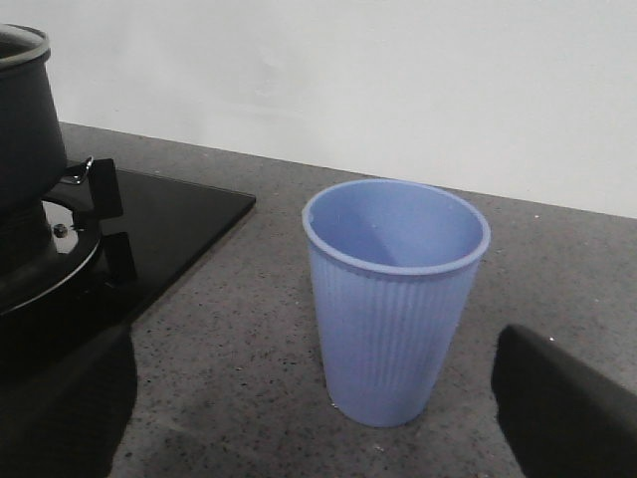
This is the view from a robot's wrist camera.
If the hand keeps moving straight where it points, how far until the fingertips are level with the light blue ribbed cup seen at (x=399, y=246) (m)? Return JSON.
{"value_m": 0.129}
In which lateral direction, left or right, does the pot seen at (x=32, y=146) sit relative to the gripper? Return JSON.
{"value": "left"}
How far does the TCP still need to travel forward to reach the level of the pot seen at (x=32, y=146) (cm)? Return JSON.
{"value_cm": 20.6}
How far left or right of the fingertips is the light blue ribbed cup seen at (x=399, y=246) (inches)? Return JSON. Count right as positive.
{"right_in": 1.6}
